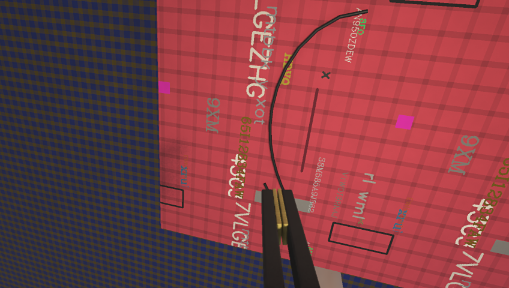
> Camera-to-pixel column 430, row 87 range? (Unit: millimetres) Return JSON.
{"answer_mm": 307}
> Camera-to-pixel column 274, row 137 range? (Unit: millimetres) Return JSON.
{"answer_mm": 369}
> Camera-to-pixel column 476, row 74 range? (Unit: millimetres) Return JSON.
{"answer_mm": 293}
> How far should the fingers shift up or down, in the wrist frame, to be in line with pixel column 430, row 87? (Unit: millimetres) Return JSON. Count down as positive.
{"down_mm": -44}
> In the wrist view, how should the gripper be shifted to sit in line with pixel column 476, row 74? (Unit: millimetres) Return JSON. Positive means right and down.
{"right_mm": 254, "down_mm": -61}
